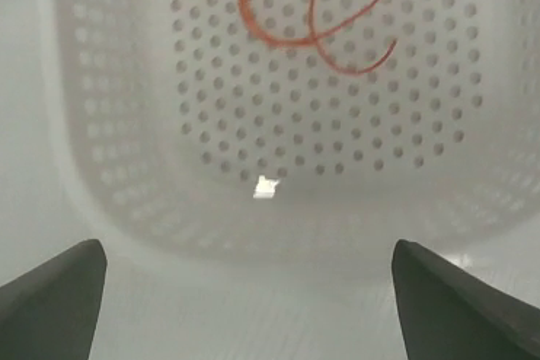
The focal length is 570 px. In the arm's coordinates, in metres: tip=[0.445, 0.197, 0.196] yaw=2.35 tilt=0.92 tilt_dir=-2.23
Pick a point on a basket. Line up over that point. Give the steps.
Basket: at (216, 152)
Going straight down, the gripper lands at: (289, 243)
Offset right in the image ~ -0.050 m
Offset up in the image ~ 0.049 m
Image right, in the arm's axes = (cos(yaw), sin(yaw)) = (cos(2.35), sin(2.35)) = (-0.703, 0.711)
Image up, in the arm's axes = (-sin(yaw), cos(yaw)) = (-0.711, -0.703)
Move = offset right * image right + offset up * image up = -0.050 * (-0.703, 0.711) + 0.049 * (-0.711, -0.703) = (0.000, -0.070) m
New position = tip + move = (0.445, 0.197) + (0.000, -0.070) = (0.445, 0.127) m
Length of the move = sqrt(0.000**2 + (-0.070)**2) = 0.070 m
Lined up already (within 0.02 m)? 0.070 >= 0.02, so no
